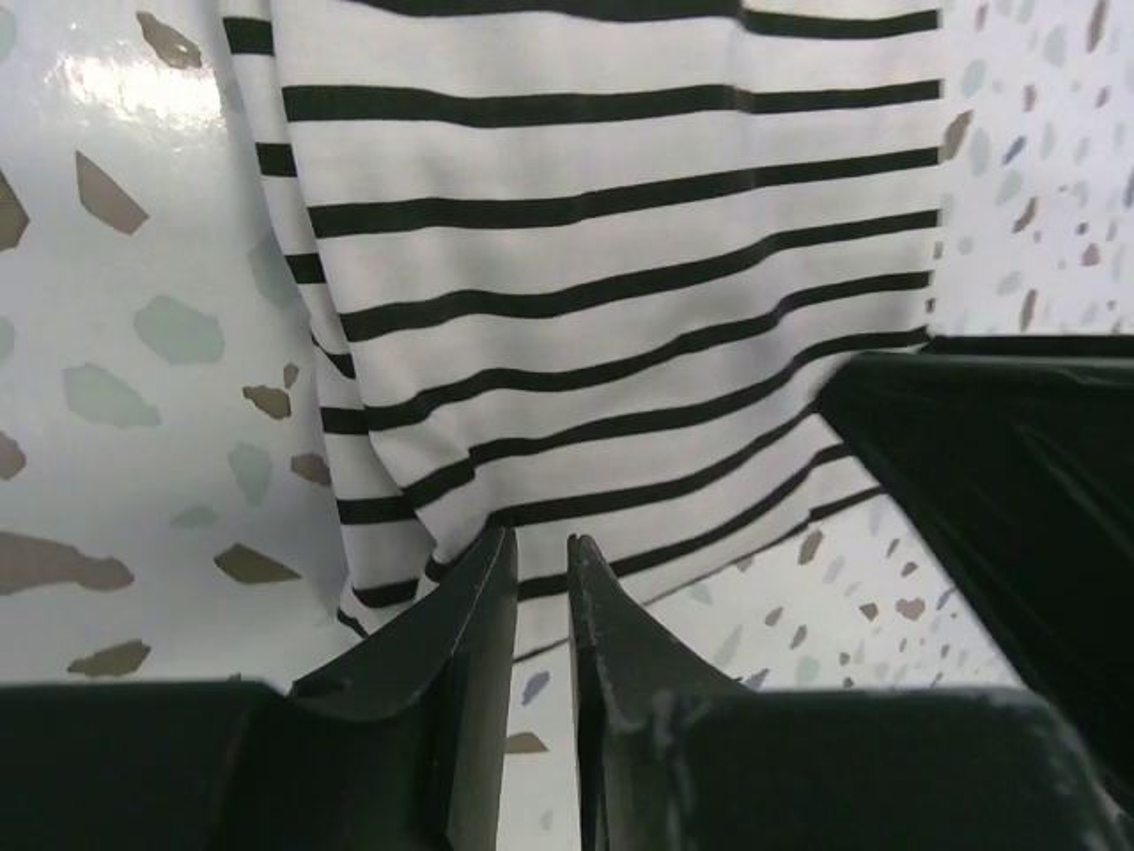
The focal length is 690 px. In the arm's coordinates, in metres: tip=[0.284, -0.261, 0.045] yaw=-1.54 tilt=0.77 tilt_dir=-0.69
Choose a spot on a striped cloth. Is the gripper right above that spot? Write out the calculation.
Striped cloth: at (589, 234)
Going straight down, the gripper lands at: (483, 503)
Error right in the image ≈ 0.031 m
Error up in the image ≈ 0.063 m
Image right, in the arm's axes = (cos(yaw), sin(yaw)) = (cos(-1.54), sin(-1.54)) = (0.031, -1.000)
Image up, in the arm's axes = (-sin(yaw), cos(yaw)) = (1.000, 0.031)
Move = error right × image right + error up × image up = 0.031 × (0.031, -1.000) + 0.063 × (1.000, 0.031) = (0.064, -0.029) m
New position = tip + move = (0.284, -0.261) + (0.064, -0.029) = (0.348, -0.290) m
Distance to move = √(0.064² + (-0.029)²) = 0.070 m
Lined up (within 0.02 m)? 0.070 ≥ 0.02, so no
